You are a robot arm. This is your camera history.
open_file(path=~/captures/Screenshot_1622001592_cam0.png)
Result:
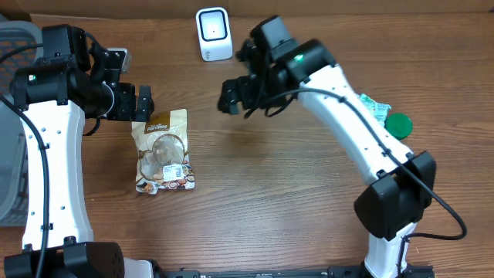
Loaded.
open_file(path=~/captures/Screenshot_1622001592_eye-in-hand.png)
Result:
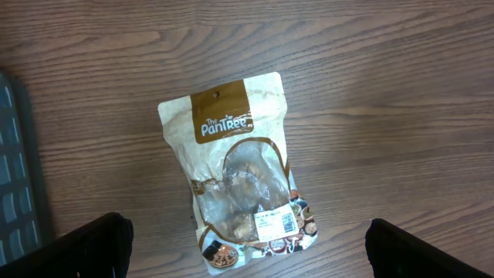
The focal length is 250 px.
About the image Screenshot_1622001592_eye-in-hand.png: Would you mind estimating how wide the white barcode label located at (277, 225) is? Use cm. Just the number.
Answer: 4.8
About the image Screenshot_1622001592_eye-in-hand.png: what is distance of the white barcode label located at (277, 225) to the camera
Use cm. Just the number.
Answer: 30.2
